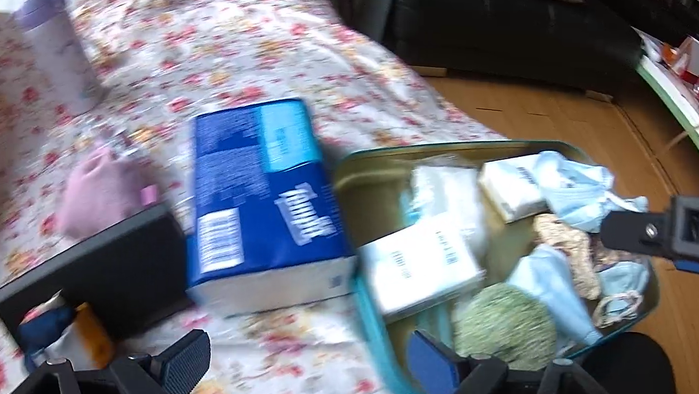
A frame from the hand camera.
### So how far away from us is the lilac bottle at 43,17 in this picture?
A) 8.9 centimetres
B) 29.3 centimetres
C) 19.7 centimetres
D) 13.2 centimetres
B

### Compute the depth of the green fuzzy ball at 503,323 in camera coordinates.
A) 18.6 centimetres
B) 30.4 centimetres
A

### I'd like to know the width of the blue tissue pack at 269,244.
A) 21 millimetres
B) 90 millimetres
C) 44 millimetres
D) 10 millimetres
B

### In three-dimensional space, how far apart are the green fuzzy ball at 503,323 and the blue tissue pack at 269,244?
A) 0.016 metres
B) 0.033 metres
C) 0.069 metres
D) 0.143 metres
D

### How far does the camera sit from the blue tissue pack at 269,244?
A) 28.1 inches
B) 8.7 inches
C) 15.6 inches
B

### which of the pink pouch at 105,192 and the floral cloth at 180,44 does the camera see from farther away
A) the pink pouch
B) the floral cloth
B

